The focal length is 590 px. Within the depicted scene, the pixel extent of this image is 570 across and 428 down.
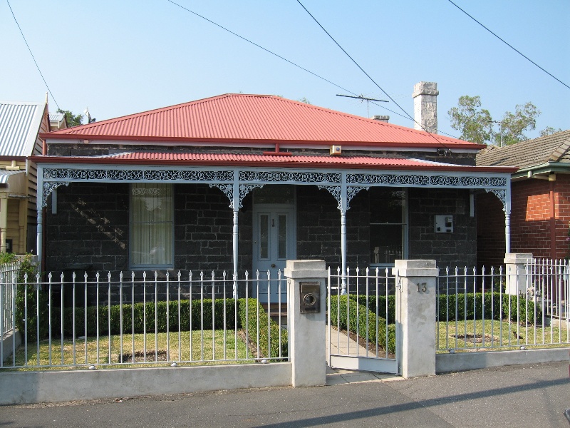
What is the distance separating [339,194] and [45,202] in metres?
5.63

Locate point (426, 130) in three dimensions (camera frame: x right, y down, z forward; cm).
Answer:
(413, -245, 1730)

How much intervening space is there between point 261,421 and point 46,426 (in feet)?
6.75

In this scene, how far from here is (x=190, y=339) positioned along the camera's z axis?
6891 millimetres

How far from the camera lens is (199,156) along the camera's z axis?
12.5m

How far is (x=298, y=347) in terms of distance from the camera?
6.85 metres

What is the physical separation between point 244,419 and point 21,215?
9.66 metres

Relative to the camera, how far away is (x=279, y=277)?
23.6 feet

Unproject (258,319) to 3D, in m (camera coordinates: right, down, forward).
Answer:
(-0.32, 1.27, 7.09)

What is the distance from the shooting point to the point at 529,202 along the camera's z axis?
46.4 ft

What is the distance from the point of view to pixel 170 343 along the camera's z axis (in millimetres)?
9047

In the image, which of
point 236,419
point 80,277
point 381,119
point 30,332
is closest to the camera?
point 236,419

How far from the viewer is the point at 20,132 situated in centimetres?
1516

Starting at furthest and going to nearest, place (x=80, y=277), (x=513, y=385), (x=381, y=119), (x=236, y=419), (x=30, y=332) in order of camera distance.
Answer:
(x=381, y=119)
(x=80, y=277)
(x=30, y=332)
(x=513, y=385)
(x=236, y=419)

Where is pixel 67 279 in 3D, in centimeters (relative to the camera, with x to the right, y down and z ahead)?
(-440, 133, 1197)

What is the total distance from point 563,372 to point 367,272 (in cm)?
280

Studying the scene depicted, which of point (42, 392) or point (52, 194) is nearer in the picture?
point (42, 392)

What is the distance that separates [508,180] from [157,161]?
7198mm

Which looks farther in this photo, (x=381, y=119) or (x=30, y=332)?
(x=381, y=119)

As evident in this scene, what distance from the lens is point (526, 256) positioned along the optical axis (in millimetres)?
10750

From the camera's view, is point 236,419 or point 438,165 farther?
point 438,165

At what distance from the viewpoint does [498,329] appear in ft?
32.9

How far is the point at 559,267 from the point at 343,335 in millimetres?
3577
